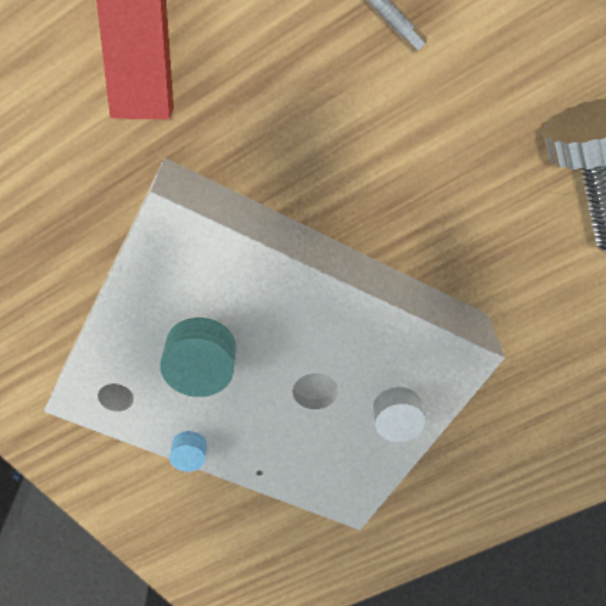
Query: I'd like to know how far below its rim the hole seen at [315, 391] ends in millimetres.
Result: 9
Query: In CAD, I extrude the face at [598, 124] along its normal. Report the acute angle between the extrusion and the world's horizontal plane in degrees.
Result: 0
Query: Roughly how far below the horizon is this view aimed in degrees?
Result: 57
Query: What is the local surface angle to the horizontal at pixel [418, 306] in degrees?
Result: 90
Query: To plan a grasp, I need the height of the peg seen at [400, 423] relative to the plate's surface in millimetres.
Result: 15
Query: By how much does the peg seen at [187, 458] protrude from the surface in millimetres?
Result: 12
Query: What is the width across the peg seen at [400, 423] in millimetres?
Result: 28
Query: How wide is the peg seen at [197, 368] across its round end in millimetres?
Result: 39
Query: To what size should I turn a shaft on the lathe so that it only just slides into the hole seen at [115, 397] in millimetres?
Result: 21
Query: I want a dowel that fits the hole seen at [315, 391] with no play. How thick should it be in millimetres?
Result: 27
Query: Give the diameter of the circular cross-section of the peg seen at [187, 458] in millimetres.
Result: 21
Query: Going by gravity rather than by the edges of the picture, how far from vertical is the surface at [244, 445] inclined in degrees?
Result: 90
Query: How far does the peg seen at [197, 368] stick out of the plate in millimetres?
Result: 20
